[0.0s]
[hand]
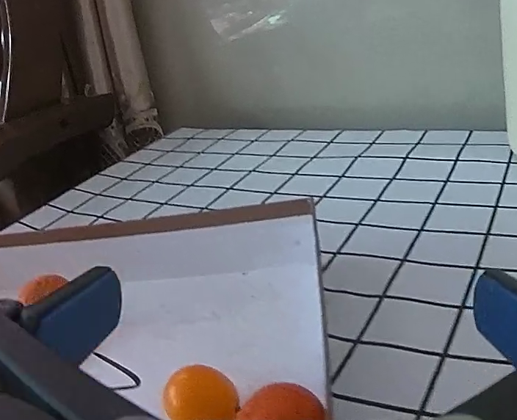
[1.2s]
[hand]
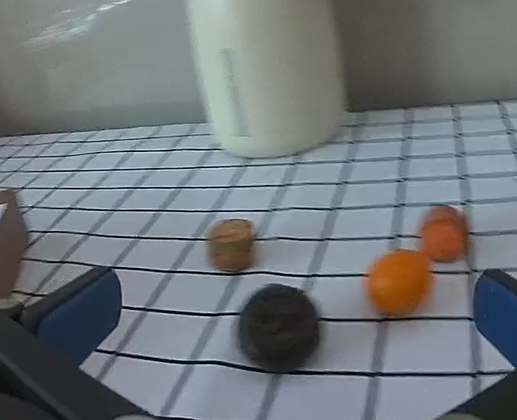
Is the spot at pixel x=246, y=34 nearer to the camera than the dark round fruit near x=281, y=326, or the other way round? Should be the dark round fruit near x=281, y=326.
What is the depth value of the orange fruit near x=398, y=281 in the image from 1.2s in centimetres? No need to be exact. I'd estimate 26cm.
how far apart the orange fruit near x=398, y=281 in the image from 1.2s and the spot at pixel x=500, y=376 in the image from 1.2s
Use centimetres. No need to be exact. Close to 7cm.
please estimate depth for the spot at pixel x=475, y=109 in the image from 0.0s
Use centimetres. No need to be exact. That's 53cm.
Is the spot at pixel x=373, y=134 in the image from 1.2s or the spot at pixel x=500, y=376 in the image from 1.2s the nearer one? The spot at pixel x=500, y=376 in the image from 1.2s is closer to the camera.
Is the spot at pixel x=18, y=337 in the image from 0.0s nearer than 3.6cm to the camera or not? no
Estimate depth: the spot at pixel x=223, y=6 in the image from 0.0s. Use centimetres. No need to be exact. It's about 64cm away.
